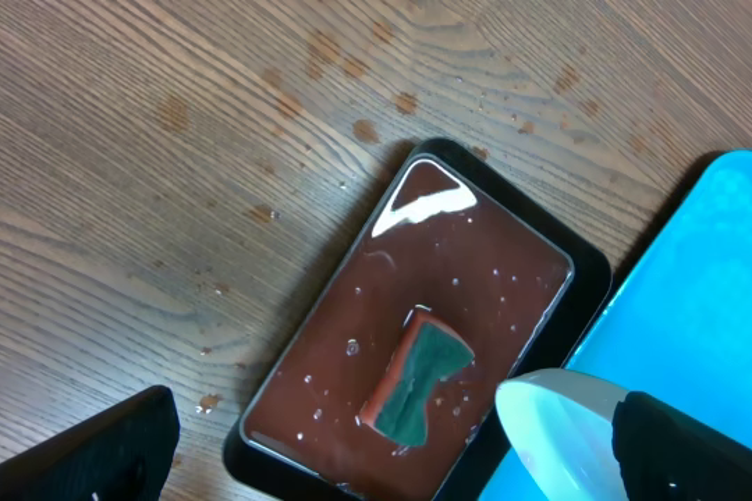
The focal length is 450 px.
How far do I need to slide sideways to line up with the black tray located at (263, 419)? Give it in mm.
98 left
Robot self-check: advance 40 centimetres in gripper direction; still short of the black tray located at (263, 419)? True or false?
False
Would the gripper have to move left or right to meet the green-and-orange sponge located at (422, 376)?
right
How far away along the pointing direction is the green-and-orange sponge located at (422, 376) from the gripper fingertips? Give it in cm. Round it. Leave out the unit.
20
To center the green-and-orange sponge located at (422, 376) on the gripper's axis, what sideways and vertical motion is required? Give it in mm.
19 right, then 165 down
